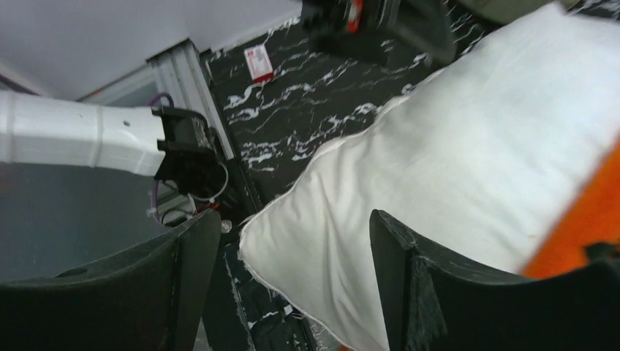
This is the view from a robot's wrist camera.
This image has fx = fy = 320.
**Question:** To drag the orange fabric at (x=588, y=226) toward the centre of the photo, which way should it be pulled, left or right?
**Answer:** Left

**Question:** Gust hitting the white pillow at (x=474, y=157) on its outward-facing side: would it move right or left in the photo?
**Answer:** Left

